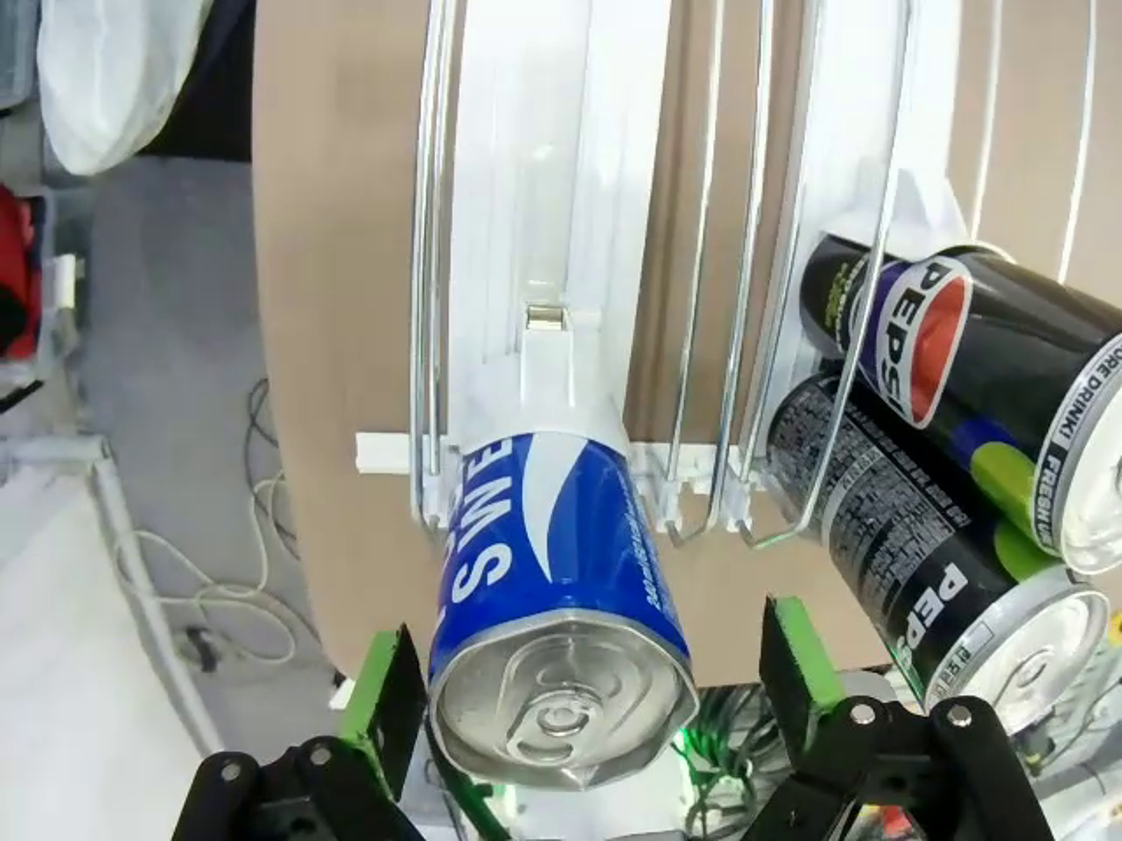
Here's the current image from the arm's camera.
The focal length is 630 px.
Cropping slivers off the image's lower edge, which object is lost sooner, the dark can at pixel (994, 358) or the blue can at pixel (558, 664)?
the blue can

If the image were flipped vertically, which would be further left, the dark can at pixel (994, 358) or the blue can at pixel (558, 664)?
the blue can

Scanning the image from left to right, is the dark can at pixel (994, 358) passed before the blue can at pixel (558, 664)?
no

